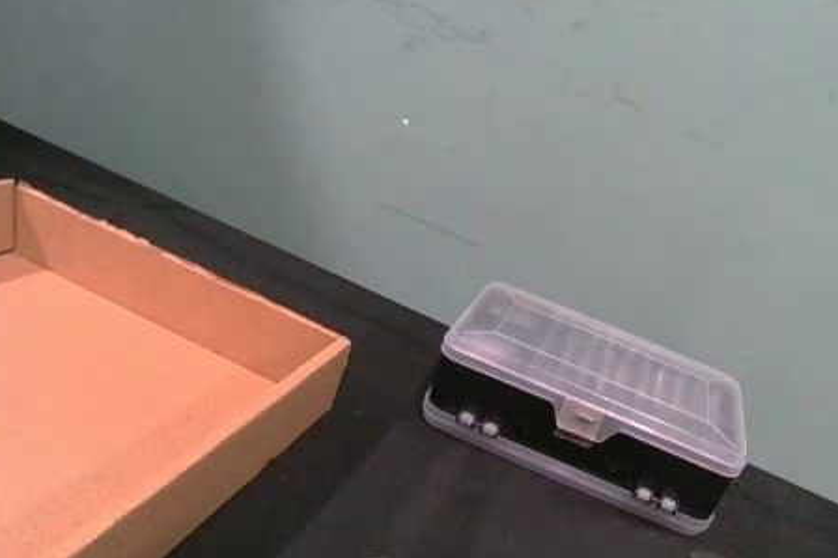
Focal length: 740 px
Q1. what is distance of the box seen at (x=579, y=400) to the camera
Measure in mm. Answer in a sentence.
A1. The camera sees the box seen at (x=579, y=400) at a depth of 348 millimeters.

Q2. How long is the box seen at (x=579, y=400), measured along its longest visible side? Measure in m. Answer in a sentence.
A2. The overall length of the box seen at (x=579, y=400) works out to 0.153 meters.

